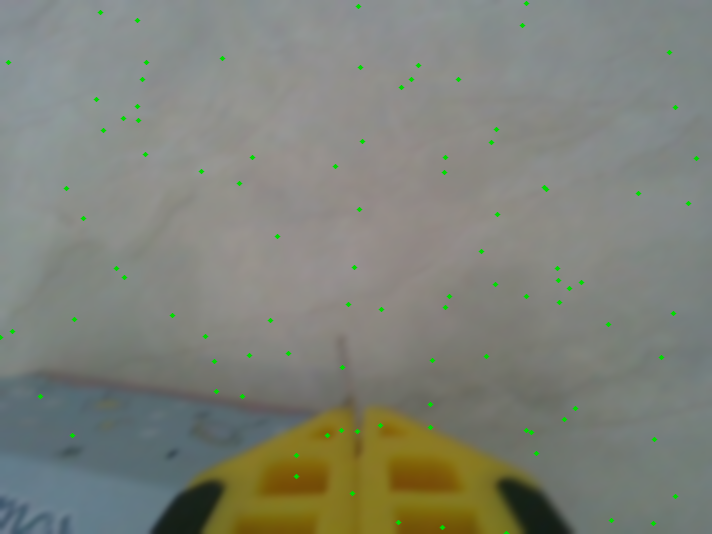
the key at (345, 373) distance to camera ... 15.9 cm
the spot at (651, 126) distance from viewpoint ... 13.6 cm
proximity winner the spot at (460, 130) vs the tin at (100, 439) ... the tin at (100, 439)
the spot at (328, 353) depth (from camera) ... 16.2 cm
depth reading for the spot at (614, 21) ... 14.1 cm
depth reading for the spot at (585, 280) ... 13.9 cm
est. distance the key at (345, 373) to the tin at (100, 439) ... 7.9 cm
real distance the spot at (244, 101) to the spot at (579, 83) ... 12.5 cm
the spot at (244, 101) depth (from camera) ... 17.9 cm
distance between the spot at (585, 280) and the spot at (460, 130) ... 6.5 cm
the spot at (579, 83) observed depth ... 14.3 cm
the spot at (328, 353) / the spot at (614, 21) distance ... 14.7 cm
